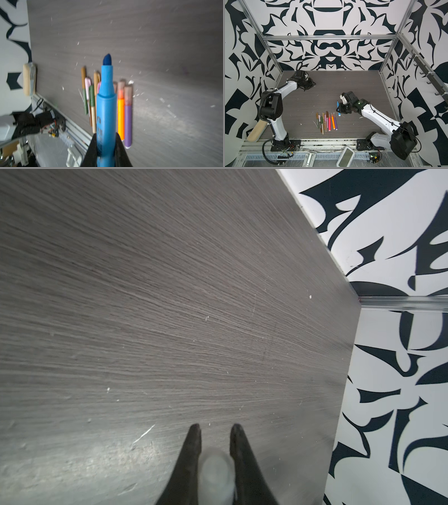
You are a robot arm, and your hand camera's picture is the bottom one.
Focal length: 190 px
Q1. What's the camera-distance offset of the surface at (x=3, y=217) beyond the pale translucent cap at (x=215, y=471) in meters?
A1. 0.032

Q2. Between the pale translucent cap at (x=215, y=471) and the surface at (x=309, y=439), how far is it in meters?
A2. 0.506

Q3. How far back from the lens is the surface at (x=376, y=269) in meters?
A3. 0.514

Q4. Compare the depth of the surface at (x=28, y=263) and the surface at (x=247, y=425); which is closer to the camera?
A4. surface at (x=28, y=263)

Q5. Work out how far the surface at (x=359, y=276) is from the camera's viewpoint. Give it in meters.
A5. 0.559

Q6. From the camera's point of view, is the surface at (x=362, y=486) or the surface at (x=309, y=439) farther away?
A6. surface at (x=362, y=486)

